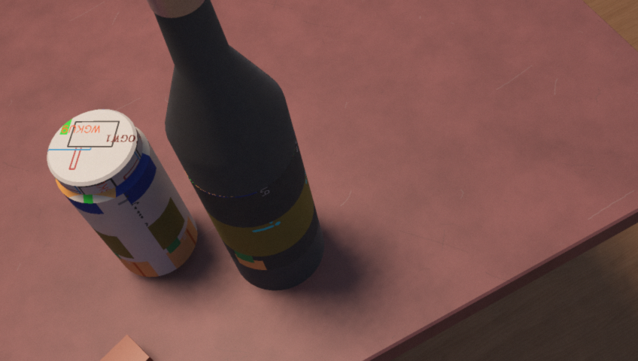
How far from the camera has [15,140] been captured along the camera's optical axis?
2.284 ft

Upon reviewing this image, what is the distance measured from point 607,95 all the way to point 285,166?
33.5 cm

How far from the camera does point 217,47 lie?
37.8 cm

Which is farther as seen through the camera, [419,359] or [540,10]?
[419,359]

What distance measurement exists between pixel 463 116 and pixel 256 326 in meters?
0.259

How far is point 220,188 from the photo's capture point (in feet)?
1.455

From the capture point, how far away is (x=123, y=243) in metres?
0.540

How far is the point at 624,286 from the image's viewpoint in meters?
1.169

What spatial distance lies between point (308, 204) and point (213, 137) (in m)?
0.126

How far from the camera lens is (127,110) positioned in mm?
698

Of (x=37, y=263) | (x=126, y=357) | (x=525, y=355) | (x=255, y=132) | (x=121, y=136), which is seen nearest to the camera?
(x=255, y=132)

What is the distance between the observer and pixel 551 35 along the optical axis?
67.7 cm

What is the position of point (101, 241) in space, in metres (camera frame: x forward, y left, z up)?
(0.623, 0.189, -0.053)

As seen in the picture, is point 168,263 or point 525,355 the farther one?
point 525,355

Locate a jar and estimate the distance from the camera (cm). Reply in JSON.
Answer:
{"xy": [123, 191], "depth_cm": 48.9}

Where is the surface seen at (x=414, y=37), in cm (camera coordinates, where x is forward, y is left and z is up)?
(69.8, -9.3, 13.8)

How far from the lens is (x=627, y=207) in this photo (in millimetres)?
576

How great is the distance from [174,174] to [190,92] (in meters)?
0.266
